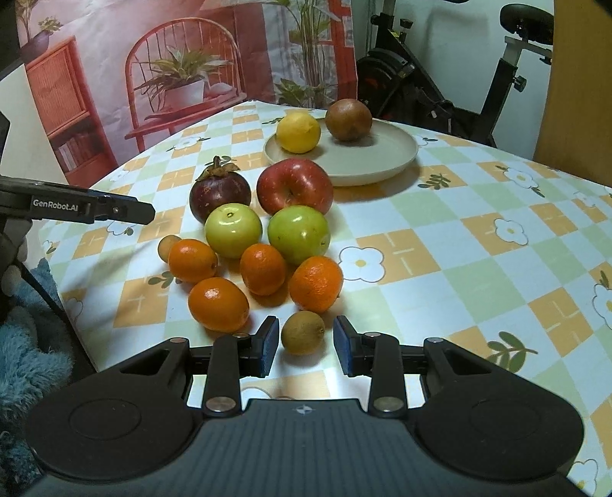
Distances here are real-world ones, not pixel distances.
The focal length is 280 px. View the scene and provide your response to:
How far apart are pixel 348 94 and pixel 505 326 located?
3.881 feet

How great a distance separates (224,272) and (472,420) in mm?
211

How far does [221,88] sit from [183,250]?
2.932 feet

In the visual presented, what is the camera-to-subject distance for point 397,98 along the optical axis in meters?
1.032

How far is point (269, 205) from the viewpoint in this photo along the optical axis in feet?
0.781

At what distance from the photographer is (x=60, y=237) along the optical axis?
308 mm

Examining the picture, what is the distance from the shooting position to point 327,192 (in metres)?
0.235

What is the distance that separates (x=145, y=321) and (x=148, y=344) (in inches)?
0.90

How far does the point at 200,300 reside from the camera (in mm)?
170

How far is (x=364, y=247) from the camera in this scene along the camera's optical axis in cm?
23.4

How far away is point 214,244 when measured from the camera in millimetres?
217

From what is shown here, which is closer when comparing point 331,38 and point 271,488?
point 271,488

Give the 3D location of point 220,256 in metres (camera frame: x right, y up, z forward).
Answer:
(-0.073, -0.003, 0.240)

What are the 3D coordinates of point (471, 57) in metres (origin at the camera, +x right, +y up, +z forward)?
(0.716, 0.838, 0.848)

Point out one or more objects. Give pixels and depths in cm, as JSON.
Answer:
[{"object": "brown round fruit", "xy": [349, 119], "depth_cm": 34.5}, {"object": "lemon", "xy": [298, 132], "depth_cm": 32.8}, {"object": "small brown fruit", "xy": [302, 332], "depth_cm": 15.0}, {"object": "beige plate", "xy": [382, 156], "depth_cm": 33.7}, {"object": "mangosteen", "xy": [220, 189], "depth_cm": 23.9}, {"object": "red apple", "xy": [293, 186], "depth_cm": 22.9}]

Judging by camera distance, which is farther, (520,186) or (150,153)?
(150,153)

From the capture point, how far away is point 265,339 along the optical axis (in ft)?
0.341

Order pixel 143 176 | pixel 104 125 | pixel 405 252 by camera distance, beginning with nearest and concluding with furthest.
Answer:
pixel 405 252
pixel 143 176
pixel 104 125
